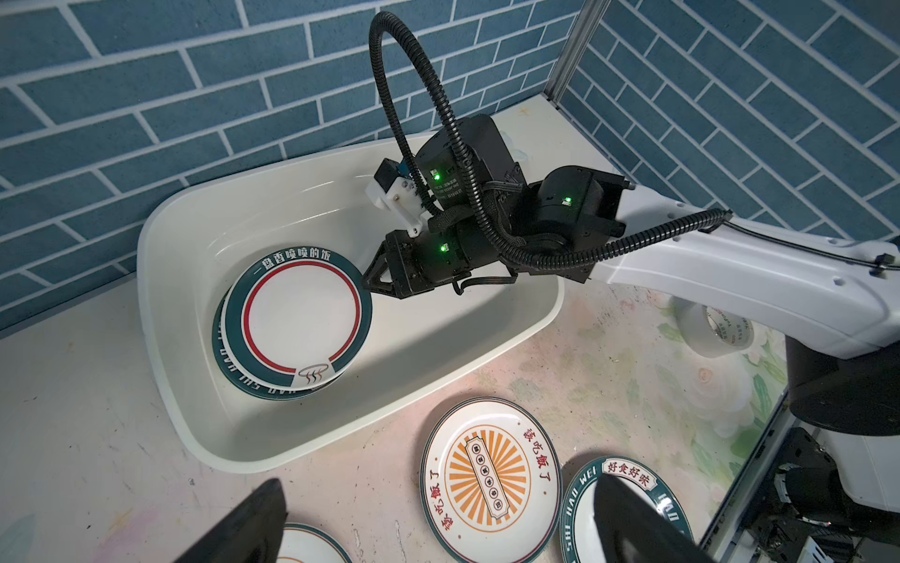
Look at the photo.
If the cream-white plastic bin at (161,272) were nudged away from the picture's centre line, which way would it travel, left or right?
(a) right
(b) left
b
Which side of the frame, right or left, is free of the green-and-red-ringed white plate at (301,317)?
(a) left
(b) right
b
